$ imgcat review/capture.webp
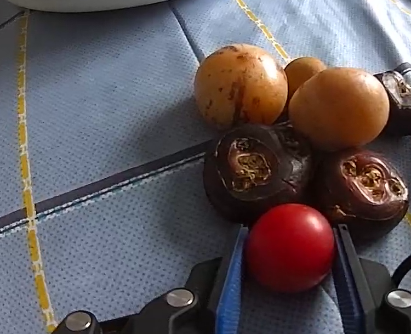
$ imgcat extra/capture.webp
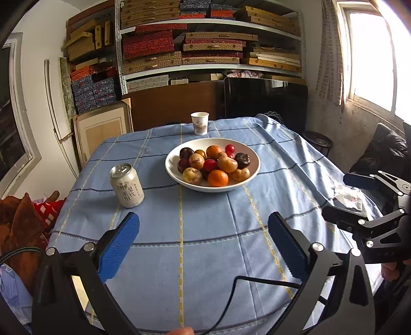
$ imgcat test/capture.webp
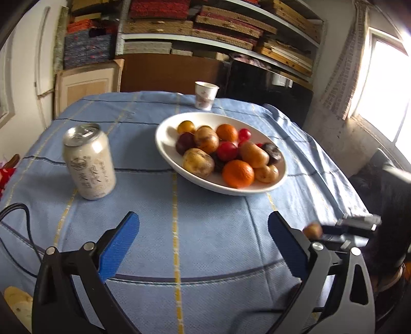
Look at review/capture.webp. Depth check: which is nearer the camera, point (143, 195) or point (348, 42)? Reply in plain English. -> Point (143, 195).
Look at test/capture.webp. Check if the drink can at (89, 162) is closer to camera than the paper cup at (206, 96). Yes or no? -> Yes
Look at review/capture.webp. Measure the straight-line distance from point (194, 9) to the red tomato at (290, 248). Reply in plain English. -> Roughly 18.1 cm.
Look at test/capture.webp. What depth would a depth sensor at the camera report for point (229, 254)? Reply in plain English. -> Around 17.0 cm.
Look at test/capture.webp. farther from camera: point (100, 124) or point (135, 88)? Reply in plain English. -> Point (135, 88), I'd say.
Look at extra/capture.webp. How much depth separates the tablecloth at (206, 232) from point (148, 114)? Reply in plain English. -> 105.0 cm more distance.
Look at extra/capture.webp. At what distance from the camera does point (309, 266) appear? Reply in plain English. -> Maybe 5.3 cm.
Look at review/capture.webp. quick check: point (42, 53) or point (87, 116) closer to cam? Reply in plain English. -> The nearer one is point (87, 116).
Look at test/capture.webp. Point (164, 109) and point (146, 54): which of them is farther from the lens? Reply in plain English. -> Point (146, 54), it's more distant.
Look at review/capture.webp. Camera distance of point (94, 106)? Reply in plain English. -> About 17.0 cm.
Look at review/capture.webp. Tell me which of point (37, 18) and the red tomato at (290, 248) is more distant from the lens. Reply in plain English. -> I think point (37, 18).
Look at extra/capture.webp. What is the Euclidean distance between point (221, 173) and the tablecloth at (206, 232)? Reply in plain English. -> Close to 13.1 cm.
